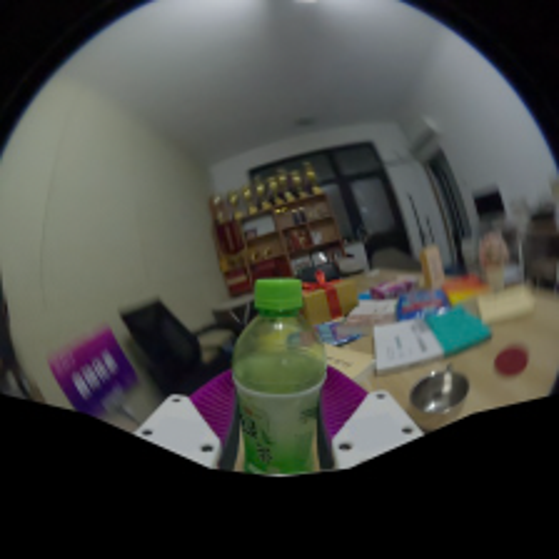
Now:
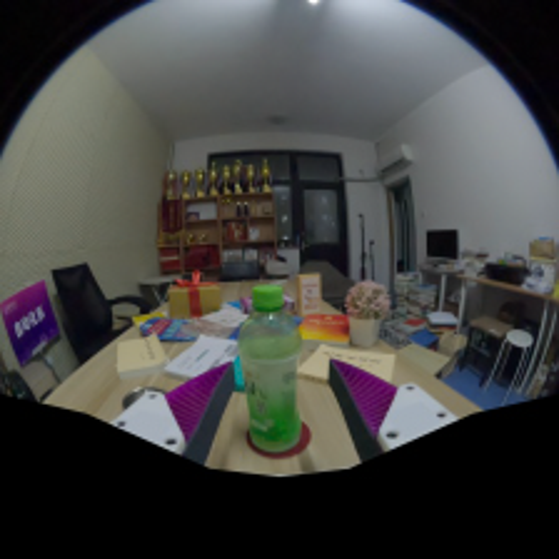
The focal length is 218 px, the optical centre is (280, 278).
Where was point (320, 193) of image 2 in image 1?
[366, 183]
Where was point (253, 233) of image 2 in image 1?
[316, 236]
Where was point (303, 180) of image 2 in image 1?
[346, 175]
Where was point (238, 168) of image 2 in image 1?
[282, 177]
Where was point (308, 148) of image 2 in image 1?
[341, 142]
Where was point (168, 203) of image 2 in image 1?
[222, 226]
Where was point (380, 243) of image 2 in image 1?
[433, 218]
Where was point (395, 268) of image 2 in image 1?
[452, 239]
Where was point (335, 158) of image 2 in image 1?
[368, 146]
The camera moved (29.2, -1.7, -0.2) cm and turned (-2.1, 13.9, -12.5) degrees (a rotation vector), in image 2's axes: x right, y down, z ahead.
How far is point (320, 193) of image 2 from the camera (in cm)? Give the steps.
Same point in image 1: (366, 183)
Lens distortion: too large to triangulate
Depth by eye ≈ 345.3 cm
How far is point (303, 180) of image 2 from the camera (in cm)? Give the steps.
Same point in image 1: (346, 175)
Lens distortion: too large to triangulate
Depth by eye ≈ 338.2 cm
